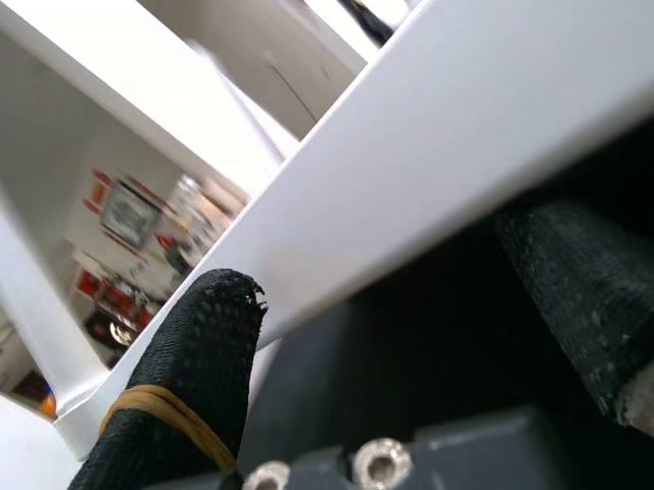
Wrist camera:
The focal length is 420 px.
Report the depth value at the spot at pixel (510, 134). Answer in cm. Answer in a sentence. I'd say 6.2 centimetres.
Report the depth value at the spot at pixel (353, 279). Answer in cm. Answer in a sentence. I'd say 8.5 centimetres.
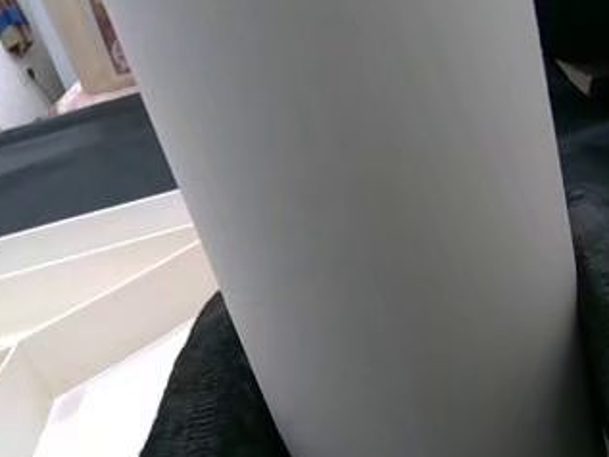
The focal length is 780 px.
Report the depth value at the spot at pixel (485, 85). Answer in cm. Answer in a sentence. I'd say 6.0 centimetres.
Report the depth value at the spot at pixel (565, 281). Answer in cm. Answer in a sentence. I'd say 6.8 centimetres.
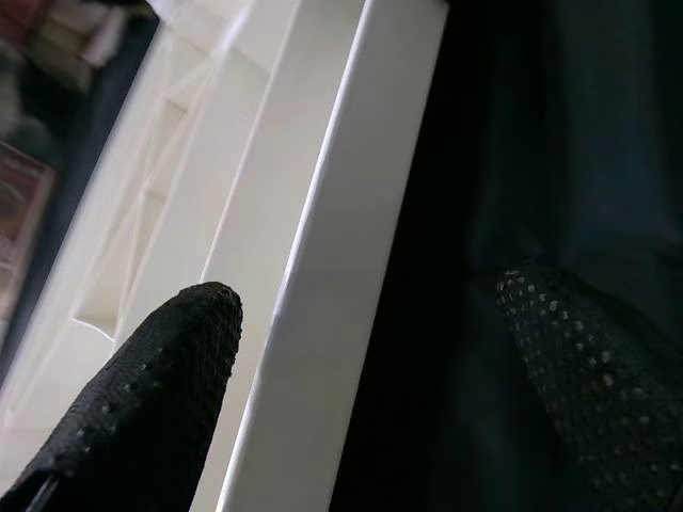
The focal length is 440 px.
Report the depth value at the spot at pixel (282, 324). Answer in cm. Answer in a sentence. I'd say 11.5 centimetres.
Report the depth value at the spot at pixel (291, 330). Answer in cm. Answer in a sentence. I'd say 11.7 centimetres.
